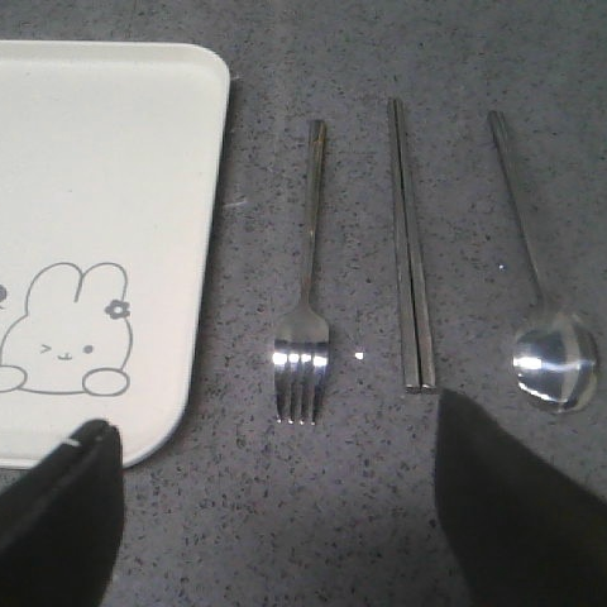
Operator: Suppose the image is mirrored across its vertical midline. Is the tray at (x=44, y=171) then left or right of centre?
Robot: right
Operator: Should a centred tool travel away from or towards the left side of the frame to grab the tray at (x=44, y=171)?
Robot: towards
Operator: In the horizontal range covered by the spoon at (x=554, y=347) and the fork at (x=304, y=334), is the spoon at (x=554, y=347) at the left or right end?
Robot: right
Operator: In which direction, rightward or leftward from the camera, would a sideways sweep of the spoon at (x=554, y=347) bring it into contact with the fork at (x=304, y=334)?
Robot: leftward
